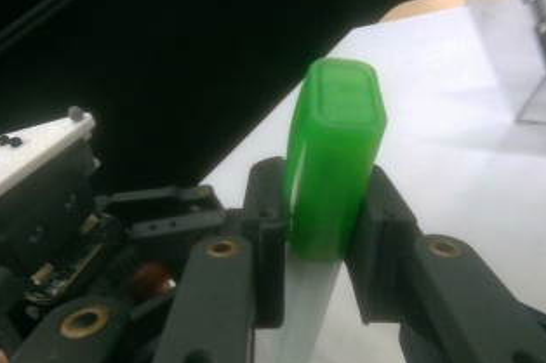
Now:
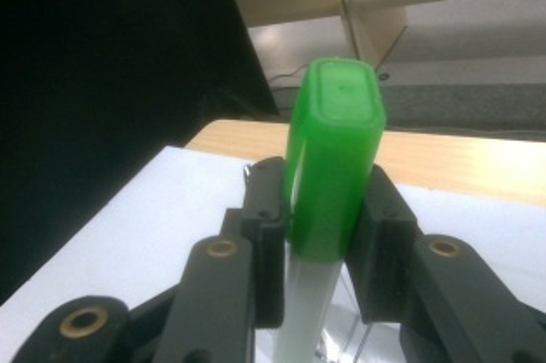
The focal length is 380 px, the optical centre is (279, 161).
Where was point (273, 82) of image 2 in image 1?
hidden
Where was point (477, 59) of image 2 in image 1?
out of view
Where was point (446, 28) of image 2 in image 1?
out of view
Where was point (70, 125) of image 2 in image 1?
[251, 65]
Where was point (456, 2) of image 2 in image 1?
out of view
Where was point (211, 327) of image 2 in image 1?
on the gripper
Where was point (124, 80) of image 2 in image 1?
[293, 21]
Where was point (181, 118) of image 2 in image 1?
hidden
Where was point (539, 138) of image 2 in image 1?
out of view
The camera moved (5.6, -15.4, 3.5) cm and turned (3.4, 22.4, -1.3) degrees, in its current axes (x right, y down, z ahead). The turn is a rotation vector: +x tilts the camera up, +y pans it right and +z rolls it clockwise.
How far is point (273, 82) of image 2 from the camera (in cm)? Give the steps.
Match in image 1: hidden, so can't triangulate
Estimated depth ≈ 216.8 cm
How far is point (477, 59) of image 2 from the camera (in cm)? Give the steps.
Match in image 1: out of view, so can't triangulate
Estimated depth ≈ 165.3 cm
